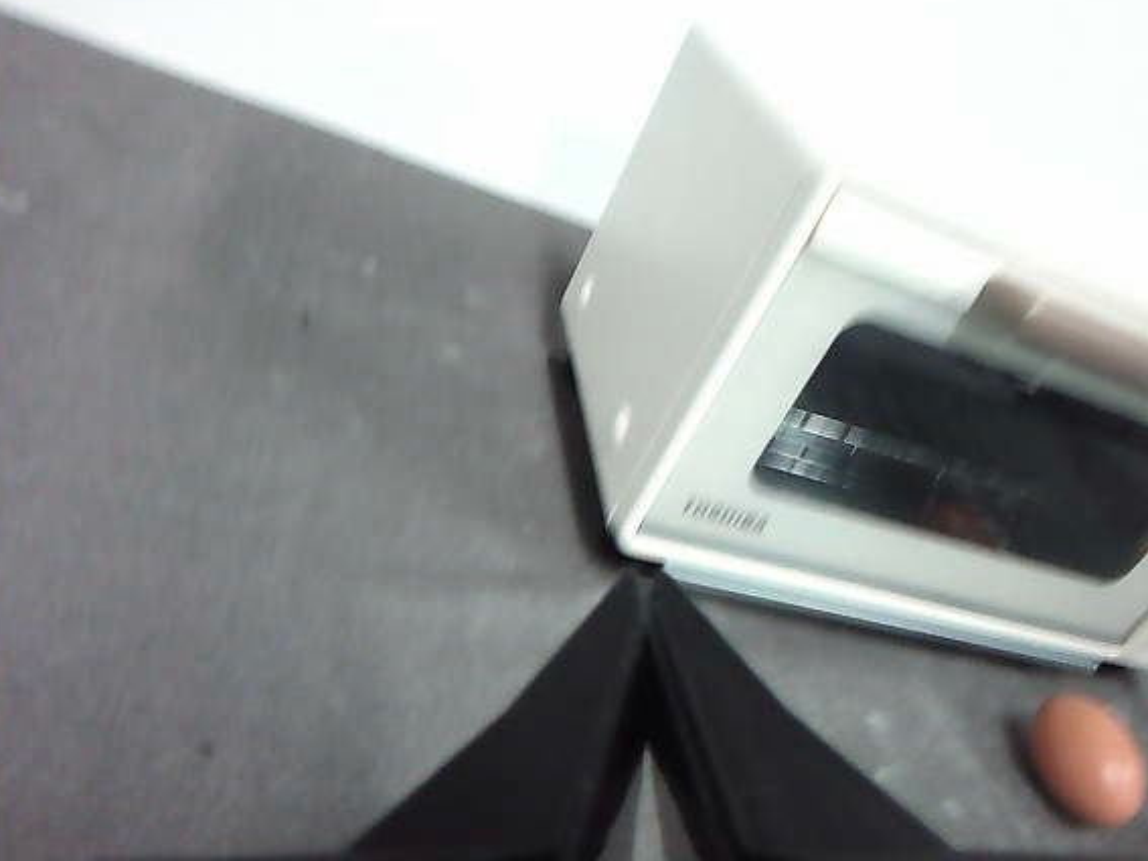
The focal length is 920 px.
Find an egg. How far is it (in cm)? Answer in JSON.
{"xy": [1088, 760], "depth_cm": 41.4}
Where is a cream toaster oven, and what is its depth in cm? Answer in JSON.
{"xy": [808, 471], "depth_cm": 39.1}
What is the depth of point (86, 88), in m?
0.585
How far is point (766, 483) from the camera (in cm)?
38.9
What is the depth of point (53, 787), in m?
0.243
